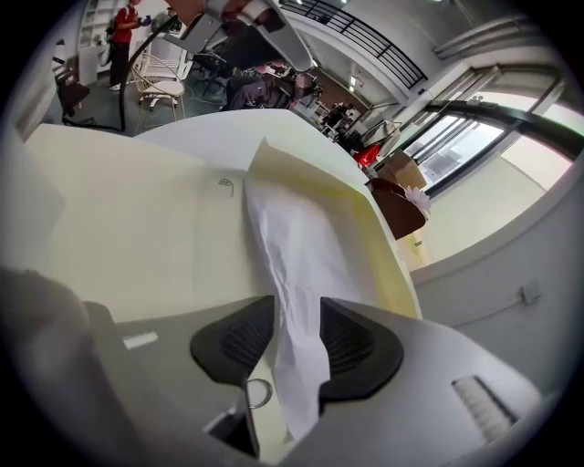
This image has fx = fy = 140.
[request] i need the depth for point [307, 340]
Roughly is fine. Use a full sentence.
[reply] Relative to the camera, point [307, 340] sits at a depth of 5 in.
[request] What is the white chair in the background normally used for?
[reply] Sitting on
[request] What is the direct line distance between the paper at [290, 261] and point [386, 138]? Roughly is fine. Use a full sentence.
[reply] distance from the paper at [290, 261] to point [386, 138] is roughly 125 in
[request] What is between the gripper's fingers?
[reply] A crumpled white sheet, like paper or thin cloth, is between the black fingers.
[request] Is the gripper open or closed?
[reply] Partly open, around the white sheet
